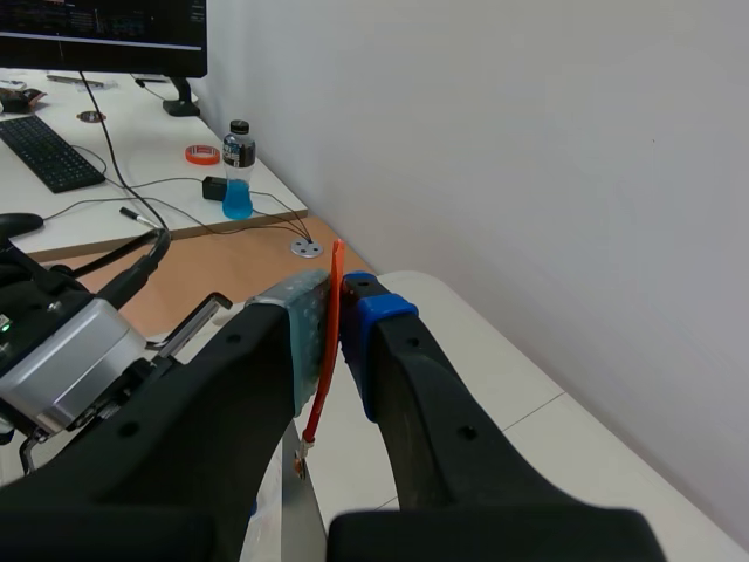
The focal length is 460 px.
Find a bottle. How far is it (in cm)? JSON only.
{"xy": [238, 143], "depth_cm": 97.1}
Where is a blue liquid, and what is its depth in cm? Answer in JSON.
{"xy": [238, 205], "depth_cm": 107.5}
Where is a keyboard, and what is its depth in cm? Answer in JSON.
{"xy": [55, 163], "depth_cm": 107.7}
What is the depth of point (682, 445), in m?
0.592
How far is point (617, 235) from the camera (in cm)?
59.9
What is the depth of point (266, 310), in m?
0.097
